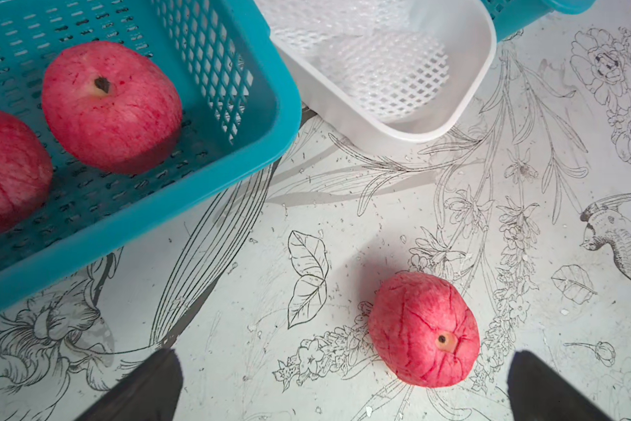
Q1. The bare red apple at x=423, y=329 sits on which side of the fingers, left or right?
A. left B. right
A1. B

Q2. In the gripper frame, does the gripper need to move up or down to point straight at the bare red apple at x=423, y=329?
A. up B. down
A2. B

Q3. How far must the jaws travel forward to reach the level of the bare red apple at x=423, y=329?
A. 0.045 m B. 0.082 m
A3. B

